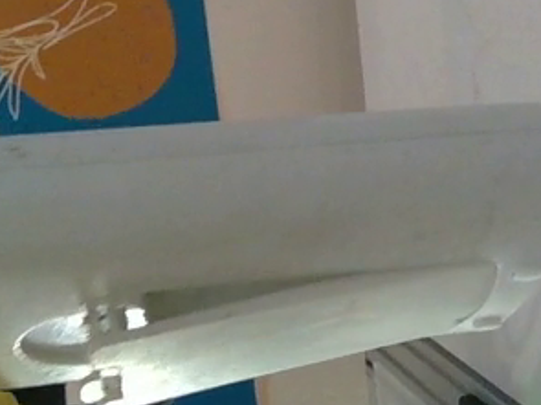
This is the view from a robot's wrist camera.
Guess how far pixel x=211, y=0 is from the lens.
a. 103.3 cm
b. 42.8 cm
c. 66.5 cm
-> c.
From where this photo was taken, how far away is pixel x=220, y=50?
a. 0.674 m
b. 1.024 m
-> a.
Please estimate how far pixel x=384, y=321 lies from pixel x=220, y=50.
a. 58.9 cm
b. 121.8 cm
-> a.
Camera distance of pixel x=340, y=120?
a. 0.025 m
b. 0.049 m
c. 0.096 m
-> c.
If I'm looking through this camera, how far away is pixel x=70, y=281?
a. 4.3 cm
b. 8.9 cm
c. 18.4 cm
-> b.
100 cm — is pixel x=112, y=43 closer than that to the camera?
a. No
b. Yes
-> b.
